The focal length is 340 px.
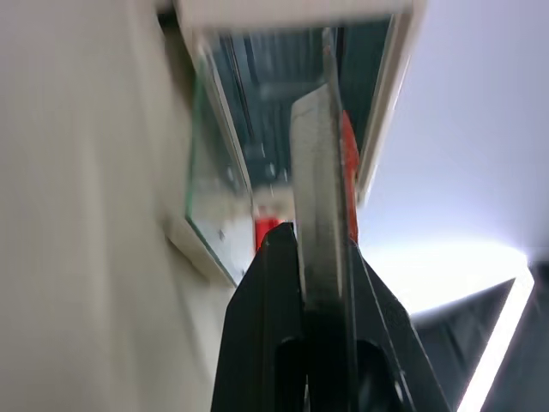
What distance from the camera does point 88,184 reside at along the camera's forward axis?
0.147m

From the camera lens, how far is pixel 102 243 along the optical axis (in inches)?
6.09

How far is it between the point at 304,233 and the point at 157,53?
0.209 m

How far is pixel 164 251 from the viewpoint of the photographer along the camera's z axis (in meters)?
0.220

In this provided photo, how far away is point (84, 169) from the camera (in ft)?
0.474

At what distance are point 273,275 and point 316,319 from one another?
0.013 m

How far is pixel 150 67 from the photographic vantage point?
0.695 feet

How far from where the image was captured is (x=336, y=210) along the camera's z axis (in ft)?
0.200

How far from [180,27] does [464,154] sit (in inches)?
28.97

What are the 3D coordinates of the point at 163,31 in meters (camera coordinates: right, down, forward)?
(-0.077, -0.122, 0.233)

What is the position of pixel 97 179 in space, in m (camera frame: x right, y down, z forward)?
(-0.080, -0.012, 0.152)

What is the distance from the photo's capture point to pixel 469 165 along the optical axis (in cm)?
80.0

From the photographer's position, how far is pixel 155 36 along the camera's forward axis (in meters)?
0.221

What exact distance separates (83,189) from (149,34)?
0.406 feet

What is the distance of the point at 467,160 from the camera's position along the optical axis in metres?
0.791

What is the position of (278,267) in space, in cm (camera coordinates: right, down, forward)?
(0.1, 1.2, 7.0)
